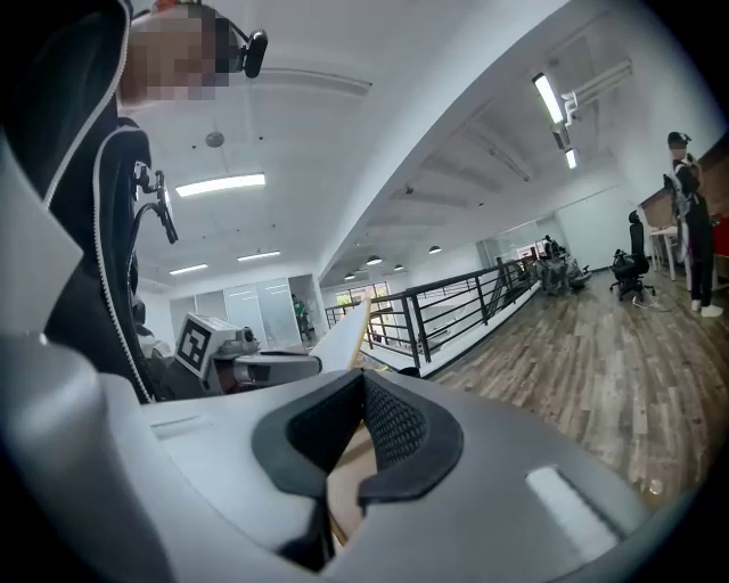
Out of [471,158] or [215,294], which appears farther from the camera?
[215,294]

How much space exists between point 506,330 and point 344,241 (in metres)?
3.100

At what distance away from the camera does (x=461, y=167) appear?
331.1 cm

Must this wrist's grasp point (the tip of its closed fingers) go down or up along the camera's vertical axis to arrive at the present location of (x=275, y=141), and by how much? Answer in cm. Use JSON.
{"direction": "up", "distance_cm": 221.5}

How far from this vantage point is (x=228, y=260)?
190.80 inches

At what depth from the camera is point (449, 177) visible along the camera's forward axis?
12.022 feet

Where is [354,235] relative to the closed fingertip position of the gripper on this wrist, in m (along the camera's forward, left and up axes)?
(2.801, 0.177, 0.904)

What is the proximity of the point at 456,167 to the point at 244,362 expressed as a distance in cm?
480.1

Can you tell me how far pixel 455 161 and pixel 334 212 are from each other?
2.926m

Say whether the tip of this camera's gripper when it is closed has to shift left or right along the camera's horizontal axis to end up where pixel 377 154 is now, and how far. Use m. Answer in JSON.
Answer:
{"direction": "right", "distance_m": 0.144}

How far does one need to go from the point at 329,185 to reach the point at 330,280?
3.492m

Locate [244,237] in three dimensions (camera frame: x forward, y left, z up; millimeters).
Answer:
(4501, 3681, 1423)

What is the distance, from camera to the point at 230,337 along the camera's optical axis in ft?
0.667

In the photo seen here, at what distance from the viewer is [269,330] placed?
16.622ft

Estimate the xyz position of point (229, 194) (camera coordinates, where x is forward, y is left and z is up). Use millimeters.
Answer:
(2686, 2734, 1814)

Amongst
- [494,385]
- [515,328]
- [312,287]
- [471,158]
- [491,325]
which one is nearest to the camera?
[494,385]

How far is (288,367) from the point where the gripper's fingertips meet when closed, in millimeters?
128

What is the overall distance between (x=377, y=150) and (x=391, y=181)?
479 millimetres

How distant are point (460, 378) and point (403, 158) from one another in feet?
7.111

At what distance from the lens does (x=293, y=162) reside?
249.7cm

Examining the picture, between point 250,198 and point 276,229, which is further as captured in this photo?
point 276,229

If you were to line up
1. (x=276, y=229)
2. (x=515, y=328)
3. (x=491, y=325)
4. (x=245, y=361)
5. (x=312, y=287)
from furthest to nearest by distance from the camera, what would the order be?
(x=312, y=287) → (x=276, y=229) → (x=491, y=325) → (x=515, y=328) → (x=245, y=361)

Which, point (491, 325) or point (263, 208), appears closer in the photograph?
point (491, 325)

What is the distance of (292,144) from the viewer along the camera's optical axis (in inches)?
83.65

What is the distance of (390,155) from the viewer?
1.467m

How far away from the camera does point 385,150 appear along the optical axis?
4.996 ft

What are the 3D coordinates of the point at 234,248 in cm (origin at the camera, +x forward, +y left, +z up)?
(482.2, 434.7, 117.2)
